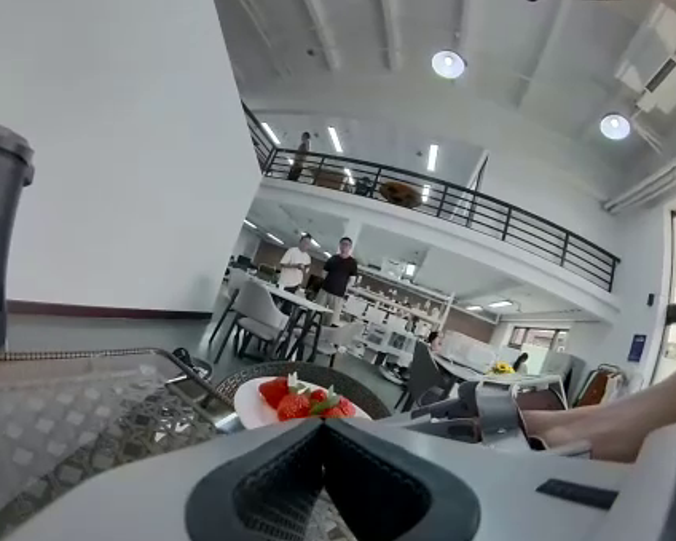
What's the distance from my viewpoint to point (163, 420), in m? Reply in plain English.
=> I'd say 0.24m.
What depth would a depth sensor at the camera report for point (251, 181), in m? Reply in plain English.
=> It's 2.71m away.
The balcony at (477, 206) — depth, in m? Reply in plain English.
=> Depth: 4.22m.
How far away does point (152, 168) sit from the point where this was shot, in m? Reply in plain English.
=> Estimated at 1.50m.
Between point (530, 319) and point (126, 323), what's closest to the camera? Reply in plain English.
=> Going with point (126, 323).
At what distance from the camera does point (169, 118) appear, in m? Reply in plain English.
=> 1.48m.
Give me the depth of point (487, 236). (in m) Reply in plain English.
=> 3.56m.
